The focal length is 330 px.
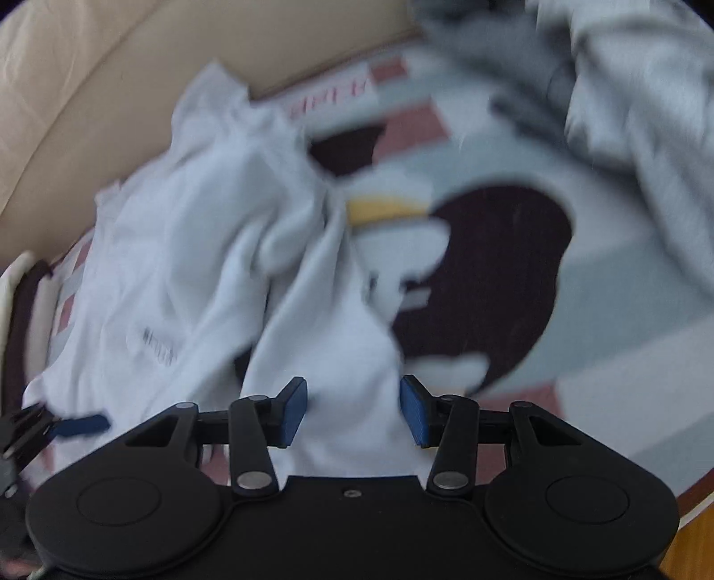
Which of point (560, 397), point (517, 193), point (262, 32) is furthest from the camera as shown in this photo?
point (262, 32)

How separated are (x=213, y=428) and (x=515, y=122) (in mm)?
274

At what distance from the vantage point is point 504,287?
166 mm

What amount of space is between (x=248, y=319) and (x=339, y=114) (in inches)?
9.18

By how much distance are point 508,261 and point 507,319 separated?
0.04 m

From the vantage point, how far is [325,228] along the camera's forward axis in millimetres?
207

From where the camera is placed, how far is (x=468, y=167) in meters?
0.21

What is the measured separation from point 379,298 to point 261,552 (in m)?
0.16

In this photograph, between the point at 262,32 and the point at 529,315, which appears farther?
the point at 262,32

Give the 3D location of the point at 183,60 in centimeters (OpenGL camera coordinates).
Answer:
(-22.7, 33.8, -31.0)

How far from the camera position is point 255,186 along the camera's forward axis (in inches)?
8.08

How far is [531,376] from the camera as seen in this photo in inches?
5.62

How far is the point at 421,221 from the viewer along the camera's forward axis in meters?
0.20

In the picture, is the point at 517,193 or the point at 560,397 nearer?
the point at 560,397

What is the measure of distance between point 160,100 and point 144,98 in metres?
0.03

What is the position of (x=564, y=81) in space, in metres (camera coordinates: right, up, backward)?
(0.149, 0.158, -0.151)

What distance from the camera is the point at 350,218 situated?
0.730ft

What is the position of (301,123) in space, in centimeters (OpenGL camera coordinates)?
(-5.1, 19.7, -30.8)

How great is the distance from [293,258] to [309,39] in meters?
0.34

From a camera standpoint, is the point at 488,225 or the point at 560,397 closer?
the point at 560,397

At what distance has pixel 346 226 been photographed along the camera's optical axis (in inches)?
8.33

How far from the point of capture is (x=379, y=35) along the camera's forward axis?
32.2cm

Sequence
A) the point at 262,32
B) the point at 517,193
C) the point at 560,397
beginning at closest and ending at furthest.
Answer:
1. the point at 560,397
2. the point at 517,193
3. the point at 262,32
